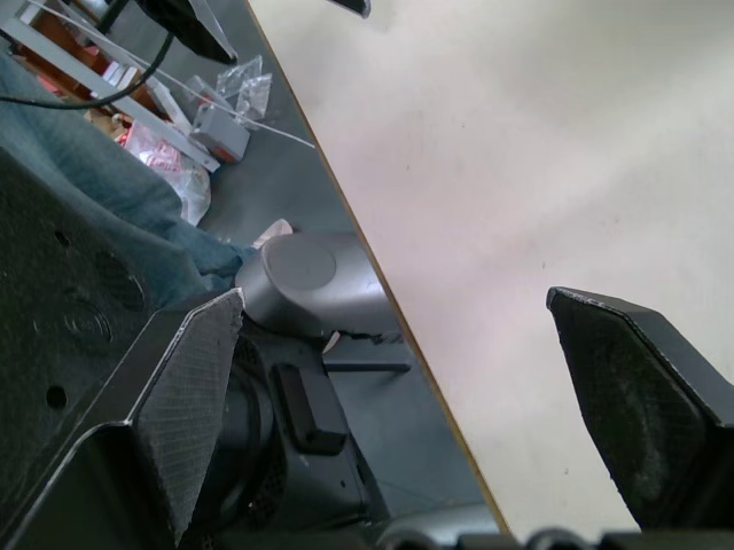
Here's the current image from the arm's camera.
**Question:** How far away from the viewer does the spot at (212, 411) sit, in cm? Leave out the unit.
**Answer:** 8.5

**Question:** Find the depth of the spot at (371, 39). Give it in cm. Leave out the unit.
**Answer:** 24.7

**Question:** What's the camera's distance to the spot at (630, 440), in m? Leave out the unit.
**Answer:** 0.075

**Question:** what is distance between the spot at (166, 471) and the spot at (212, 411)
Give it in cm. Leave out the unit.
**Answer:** 2.0

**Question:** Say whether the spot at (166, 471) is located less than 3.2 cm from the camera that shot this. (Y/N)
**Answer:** N.

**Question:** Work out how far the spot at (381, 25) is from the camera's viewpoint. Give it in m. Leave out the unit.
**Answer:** 0.248

